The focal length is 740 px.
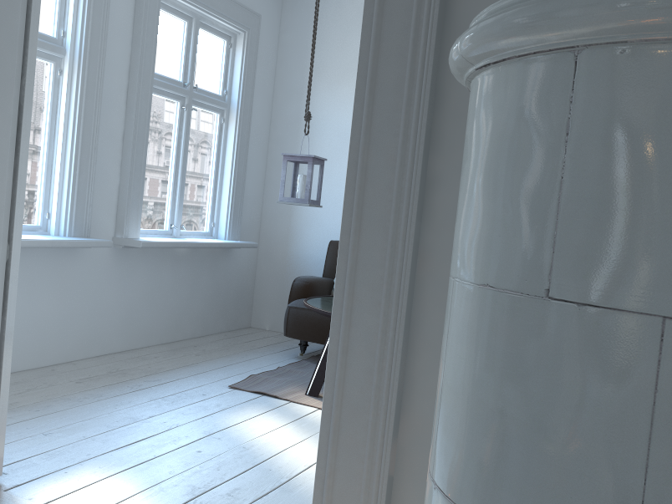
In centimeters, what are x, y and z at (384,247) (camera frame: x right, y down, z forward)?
(11, -1, 160)

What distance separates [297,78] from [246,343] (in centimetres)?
225

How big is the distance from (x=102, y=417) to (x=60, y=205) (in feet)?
4.57

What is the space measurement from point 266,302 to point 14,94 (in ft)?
13.3

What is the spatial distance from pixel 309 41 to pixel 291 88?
41 cm

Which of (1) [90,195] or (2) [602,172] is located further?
(1) [90,195]

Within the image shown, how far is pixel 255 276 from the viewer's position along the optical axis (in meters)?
6.33

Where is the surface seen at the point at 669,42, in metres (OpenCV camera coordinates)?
(0.38, -0.24, 0.85)

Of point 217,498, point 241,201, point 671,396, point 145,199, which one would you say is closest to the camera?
point 671,396

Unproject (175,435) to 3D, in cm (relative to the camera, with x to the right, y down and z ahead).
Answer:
(-70, 80, 321)

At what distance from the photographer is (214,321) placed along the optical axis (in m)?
5.81

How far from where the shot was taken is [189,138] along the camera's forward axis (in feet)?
17.4

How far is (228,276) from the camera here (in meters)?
5.93

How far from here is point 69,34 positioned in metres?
4.09

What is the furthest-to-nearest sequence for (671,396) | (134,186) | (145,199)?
1. (145,199)
2. (134,186)
3. (671,396)

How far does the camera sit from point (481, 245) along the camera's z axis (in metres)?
1.06

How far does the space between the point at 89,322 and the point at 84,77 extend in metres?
1.46

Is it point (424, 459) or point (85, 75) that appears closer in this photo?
point (424, 459)

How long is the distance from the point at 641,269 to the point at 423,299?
779 mm

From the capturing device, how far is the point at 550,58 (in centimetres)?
96

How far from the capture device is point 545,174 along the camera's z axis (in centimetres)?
95

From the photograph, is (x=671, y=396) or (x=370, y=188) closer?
(x=671, y=396)

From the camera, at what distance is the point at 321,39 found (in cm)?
608
